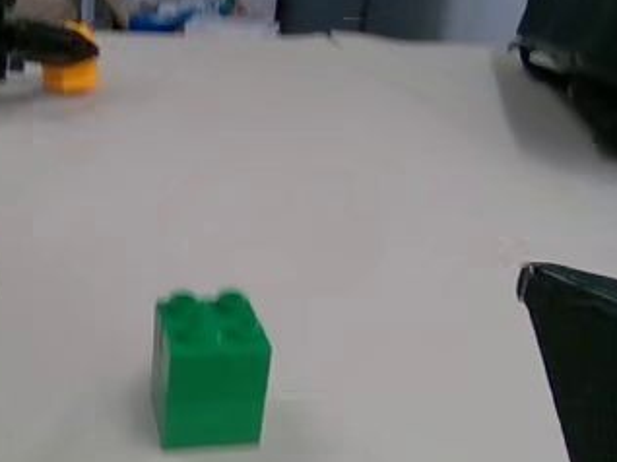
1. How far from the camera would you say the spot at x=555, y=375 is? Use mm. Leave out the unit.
97
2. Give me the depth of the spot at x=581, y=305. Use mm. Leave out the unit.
90
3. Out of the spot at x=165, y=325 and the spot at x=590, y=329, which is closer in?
spot at x=590, y=329
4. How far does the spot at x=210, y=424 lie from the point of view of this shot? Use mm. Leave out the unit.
234
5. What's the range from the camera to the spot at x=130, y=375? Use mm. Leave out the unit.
264
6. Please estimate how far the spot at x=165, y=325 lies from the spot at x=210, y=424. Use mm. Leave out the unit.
34
